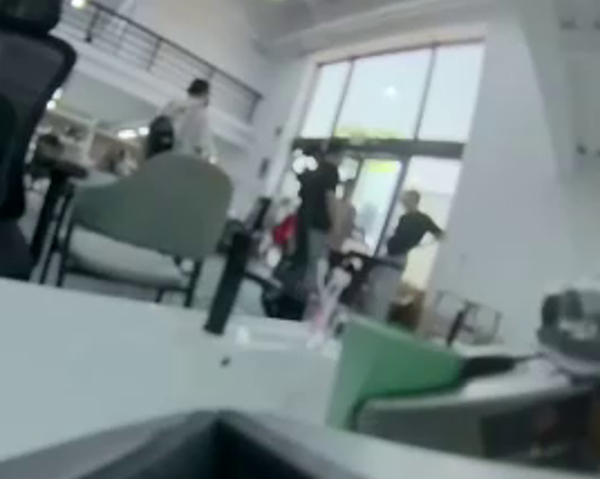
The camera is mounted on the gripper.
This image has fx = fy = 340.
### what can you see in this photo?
chairs, people, tall windows, a railing, a white tabletop, a green object

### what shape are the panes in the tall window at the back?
roughly rectangular

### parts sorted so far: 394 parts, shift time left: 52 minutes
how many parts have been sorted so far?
394 parts have been sorted so far.

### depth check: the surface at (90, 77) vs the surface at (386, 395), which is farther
The surface at (90, 77)

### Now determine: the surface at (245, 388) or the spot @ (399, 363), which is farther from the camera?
The surface at (245, 388)

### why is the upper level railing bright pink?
it's not pink, it's dark

